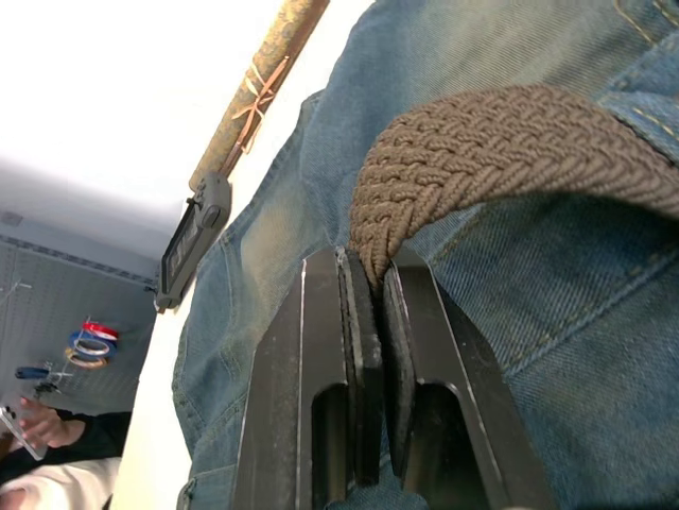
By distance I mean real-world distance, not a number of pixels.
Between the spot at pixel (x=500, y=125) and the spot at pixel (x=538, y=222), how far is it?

1.8 inches

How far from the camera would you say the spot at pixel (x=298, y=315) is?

2.7 inches

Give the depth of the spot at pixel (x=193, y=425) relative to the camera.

13.6 inches

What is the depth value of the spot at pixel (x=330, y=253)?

3.2 inches

